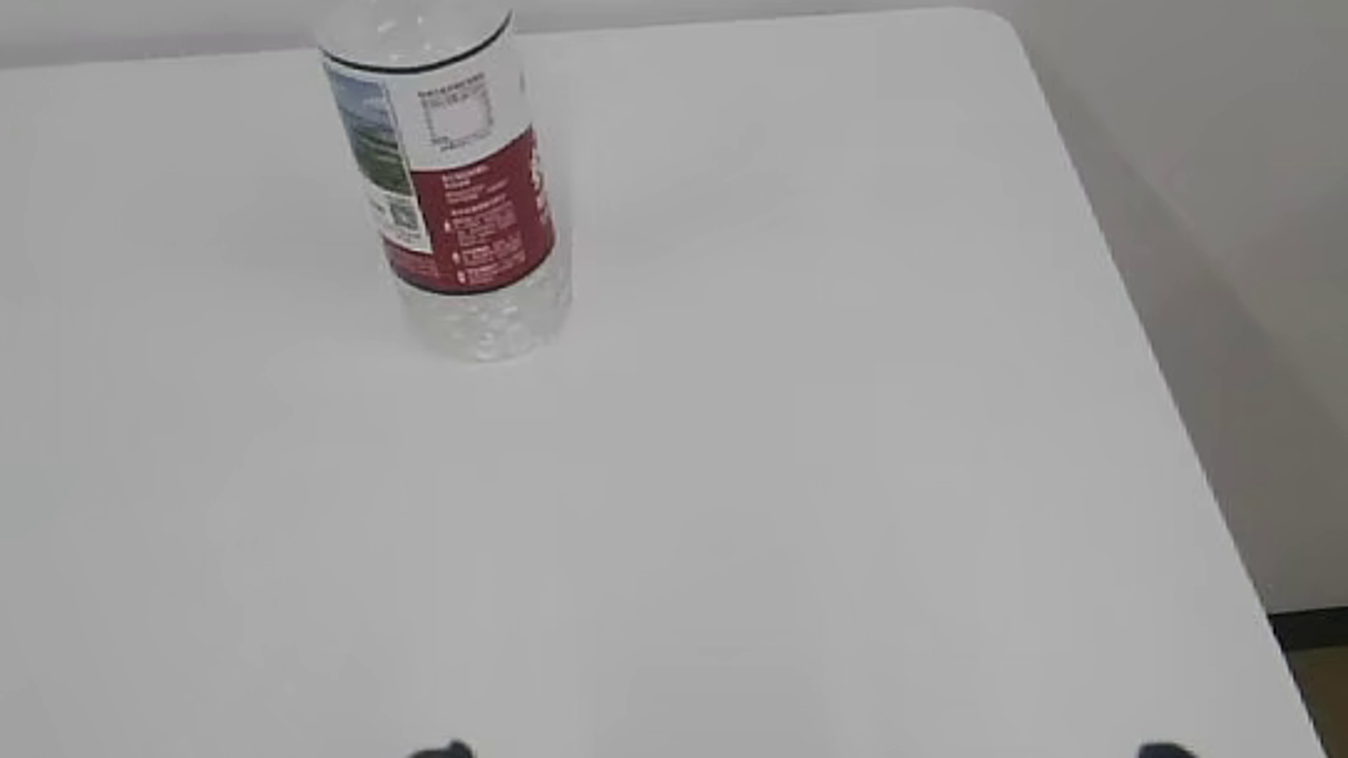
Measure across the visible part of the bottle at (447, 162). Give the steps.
Real size: about 5.7 cm
Edges: (366, 182), (535, 142)
Apparent size = sqrt((535 - 366)^2 + (182 - 142)^2) = 174 px
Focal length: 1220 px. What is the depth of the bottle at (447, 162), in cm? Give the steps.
Depth = focal length * real size / apparent size = 1220 * 5.7 / 174 = 40.0 cm
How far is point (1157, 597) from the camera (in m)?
0.40
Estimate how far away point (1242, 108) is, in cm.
70.7
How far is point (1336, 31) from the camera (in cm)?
67.0
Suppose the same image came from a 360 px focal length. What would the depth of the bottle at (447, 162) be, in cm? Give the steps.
Depth = focal length * real size / apparent size = 360 * 5.7 / 174 = 11.8 cm
